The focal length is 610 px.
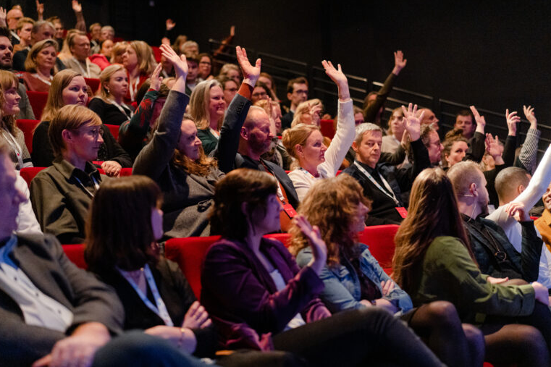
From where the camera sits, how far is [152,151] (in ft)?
7.58

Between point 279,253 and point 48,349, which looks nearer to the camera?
point 48,349

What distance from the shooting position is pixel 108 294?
1.58 metres

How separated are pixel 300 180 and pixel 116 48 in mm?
2633

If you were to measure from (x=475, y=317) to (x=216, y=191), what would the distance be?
3.74 feet

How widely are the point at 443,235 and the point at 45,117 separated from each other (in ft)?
6.66

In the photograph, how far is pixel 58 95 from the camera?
318cm

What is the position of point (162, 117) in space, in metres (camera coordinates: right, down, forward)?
(-0.43, -0.25, 2.33)

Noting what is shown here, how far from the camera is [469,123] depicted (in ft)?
17.6

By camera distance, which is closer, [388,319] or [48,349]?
[48,349]

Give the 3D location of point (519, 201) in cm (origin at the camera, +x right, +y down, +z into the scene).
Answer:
(109, 8, 272)

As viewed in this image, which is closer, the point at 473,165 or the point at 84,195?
the point at 84,195

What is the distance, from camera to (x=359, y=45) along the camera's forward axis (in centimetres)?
786

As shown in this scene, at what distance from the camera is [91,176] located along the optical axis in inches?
94.9

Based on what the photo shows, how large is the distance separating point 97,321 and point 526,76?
593cm

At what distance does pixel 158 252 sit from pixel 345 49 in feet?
22.2

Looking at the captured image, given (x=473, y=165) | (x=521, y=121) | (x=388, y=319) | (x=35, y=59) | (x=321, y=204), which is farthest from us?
(x=521, y=121)

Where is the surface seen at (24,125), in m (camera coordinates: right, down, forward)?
(-1.38, -0.32, 3.35)

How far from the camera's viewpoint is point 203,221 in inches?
95.0

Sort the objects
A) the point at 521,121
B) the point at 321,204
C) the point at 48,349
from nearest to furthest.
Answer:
the point at 48,349 → the point at 321,204 → the point at 521,121

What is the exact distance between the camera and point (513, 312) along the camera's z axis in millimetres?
2190

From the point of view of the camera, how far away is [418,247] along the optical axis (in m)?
2.23

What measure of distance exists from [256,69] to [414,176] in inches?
55.4
